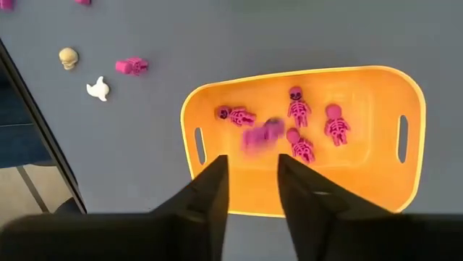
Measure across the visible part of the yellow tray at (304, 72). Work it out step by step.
Actual span ≈ 15.5 cm
Edge pixels: (185, 146), (424, 137)
Apparent span = √((424 - 185)² + (146 - 137)²) = 239 px
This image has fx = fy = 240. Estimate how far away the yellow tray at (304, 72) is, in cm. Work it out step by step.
Depth = focal length · actual span / apparent span = 240 · 15.5 / 239 = 15.6 cm
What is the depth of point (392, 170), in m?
0.17
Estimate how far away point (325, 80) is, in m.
0.19
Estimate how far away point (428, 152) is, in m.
0.19
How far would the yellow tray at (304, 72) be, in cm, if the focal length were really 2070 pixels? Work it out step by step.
Depth = focal length · actual span / apparent span = 2070 · 15.5 / 239 = 134.2 cm
